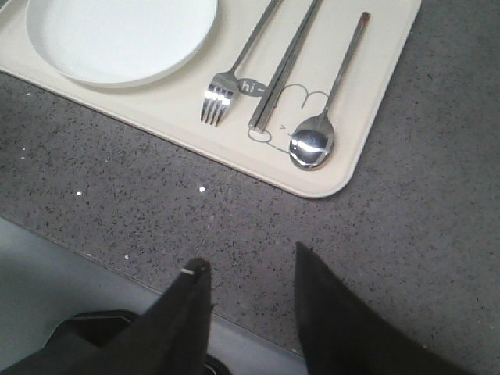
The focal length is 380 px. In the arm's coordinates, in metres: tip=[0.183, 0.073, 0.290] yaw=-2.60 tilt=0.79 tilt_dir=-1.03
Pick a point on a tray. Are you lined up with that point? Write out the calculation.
Tray: at (164, 107)
Where the gripper would land if lowered straight down: (258, 326)
Offset right in the picture ≈ -0.081 m
Offset up in the picture ≈ 0.187 m
Picture right, in the arm's axes = (cos(yaw), sin(yaw)) = (cos(-2.60), sin(-2.60)) = (-0.857, -0.516)
Picture up, in the arm's axes = (-sin(yaw), cos(yaw)) = (0.516, -0.857)
Move = offset right × picture right + offset up × picture up = -0.081 × (-0.857, -0.516) + 0.187 × (0.516, -0.857) = (0.166, -0.118) m
Target = tip + move = (0.183, 0.073) + (0.166, -0.118) = (0.349, -0.045) m
Distance to move = √(0.166² + (-0.118)²) = 0.204 m
Lined up (within 0.02 m)? 0.204 ≥ 0.02, so no
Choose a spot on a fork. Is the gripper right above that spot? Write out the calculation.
Fork: at (223, 89)
Where the gripper would land if lowered straight down: (258, 326)
Offset right in the picture ≈ -0.028 m
Offset up in the picture ≈ 0.200 m
Picture right, in the arm's axes = (cos(yaw), sin(yaw)) = (cos(-2.60), sin(-2.60)) = (-0.857, -0.516)
Picture up, in the arm's axes = (-sin(yaw), cos(yaw)) = (0.516, -0.857)
Move = offset right × picture right + offset up × picture up = -0.028 × (-0.857, -0.516) + 0.200 × (0.516, -0.857) = (0.127, -0.157) m
Target = tip + move = (0.183, 0.073) + (0.127, -0.157) = (0.310, -0.084) m
Distance to move = √(0.127² + (-0.157)²) = 0.202 m
Lined up (within 0.02 m)? 0.202 ≥ 0.02, so no
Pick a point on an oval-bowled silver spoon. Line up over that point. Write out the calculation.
Oval-bowled silver spoon: at (311, 144)
Where the gripper would land if lowered straight down: (258, 326)
Offset right in the picture ≈ 0.048 m
Offset up in the picture ≈ 0.142 m
Picture right, in the arm's axes = (cos(yaw), sin(yaw)) = (cos(-2.60), sin(-2.60)) = (-0.857, -0.516)
Picture up, in the arm's axes = (-sin(yaw), cos(yaw)) = (0.516, -0.857)
Move = offset right × picture right + offset up × picture up = 0.048 × (-0.857, -0.516) + 0.142 × (0.516, -0.857) = (0.032, -0.146) m
Target = tip + move = (0.183, 0.073) + (0.032, -0.146) = (0.215, -0.073) m
Distance to move = √(0.032² + (-0.146)²) = 0.149 m
Lined up before the move (within 0.02 m)? 0.149 ≥ 0.02, so no
